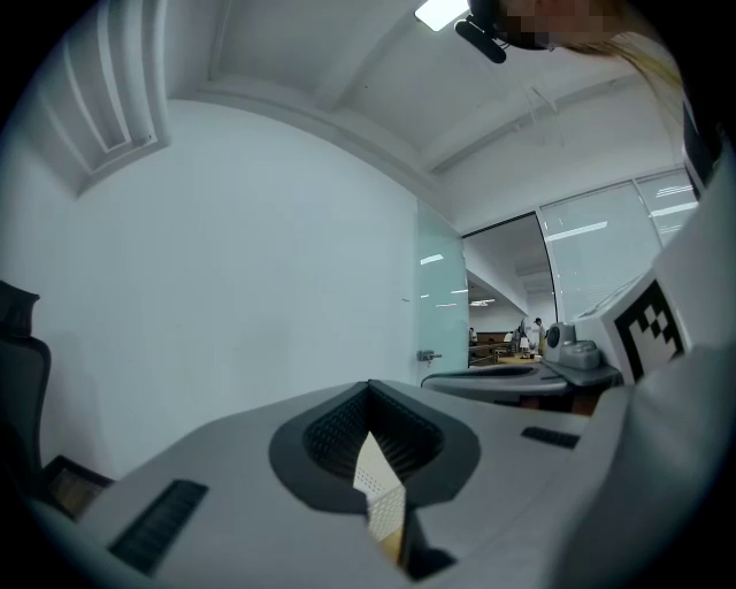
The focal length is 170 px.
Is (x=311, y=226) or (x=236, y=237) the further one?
(x=311, y=226)

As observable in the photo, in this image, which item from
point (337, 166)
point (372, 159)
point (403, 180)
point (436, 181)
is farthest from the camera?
point (436, 181)

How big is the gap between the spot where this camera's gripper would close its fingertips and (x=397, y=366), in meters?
1.172

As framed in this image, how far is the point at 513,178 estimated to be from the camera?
1.396 metres

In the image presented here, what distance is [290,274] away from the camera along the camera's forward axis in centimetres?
83.8

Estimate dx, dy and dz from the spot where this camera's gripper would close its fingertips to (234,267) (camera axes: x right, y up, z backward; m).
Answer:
(-0.623, 0.180, -0.573)

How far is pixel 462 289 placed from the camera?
1718 mm

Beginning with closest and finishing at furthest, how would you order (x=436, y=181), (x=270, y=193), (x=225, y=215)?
(x=225, y=215) → (x=270, y=193) → (x=436, y=181)

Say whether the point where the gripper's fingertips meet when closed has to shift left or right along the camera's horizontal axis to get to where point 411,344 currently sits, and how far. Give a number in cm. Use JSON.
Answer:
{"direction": "right", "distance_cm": 32.5}

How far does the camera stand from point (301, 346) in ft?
2.717

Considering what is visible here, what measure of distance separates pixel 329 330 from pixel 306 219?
64.3 cm

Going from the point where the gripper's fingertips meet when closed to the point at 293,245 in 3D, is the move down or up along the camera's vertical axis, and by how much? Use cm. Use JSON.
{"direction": "up", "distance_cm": 31.4}

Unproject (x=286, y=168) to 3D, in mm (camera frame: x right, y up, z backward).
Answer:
(-486, 766, -859)

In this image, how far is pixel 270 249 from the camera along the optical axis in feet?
2.591

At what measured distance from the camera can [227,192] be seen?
66.5 centimetres

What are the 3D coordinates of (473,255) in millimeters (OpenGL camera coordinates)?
(1769, 651, -2604)

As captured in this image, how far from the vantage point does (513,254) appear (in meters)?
3.890

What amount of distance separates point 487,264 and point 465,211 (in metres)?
1.626

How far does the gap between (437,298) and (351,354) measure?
2.952 feet

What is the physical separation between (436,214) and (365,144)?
1.087 meters

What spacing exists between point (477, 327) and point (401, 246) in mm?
6600

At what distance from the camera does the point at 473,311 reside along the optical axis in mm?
6500

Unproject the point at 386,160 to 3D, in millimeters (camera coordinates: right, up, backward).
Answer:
(232, 1587, -1741)

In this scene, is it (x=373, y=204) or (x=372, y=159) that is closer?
(x=373, y=204)

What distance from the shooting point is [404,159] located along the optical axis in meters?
1.797

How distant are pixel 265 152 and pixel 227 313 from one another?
95.2cm

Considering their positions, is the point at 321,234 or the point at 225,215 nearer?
the point at 225,215
